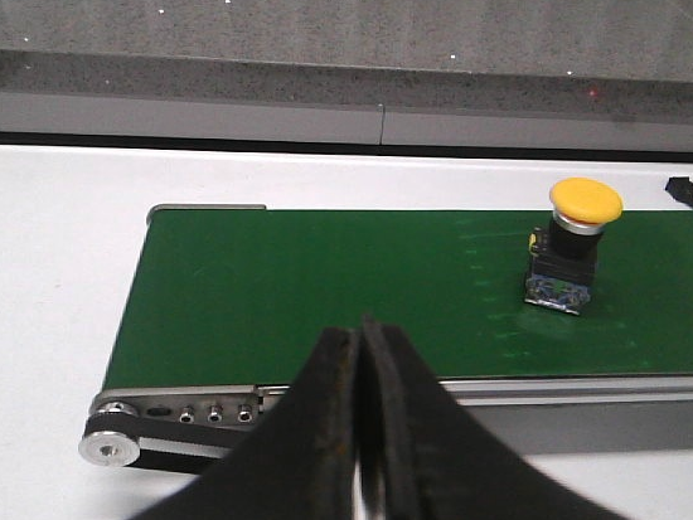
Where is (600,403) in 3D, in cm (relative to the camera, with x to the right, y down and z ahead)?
(14.0, 7.9, 34.6)

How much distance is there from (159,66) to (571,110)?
0.391 metres

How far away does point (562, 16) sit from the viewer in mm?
688

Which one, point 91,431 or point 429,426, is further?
point 91,431

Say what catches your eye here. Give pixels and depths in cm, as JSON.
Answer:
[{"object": "yellow button", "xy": [572, 244], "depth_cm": 34.9}]

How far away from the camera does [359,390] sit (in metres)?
0.117

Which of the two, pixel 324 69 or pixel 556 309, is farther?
pixel 324 69

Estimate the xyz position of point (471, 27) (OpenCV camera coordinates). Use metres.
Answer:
(0.134, -0.250, 0.650)

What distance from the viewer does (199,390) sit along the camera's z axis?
1.033 feet

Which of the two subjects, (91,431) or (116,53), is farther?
(116,53)

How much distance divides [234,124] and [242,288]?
27.6cm

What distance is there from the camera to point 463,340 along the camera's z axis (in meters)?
0.350

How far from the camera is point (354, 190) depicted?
1.885ft

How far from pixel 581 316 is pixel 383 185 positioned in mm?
260

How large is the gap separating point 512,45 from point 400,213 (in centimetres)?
28.4

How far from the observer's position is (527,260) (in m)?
0.405

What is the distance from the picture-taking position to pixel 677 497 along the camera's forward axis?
360mm

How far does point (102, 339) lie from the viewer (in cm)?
42.4
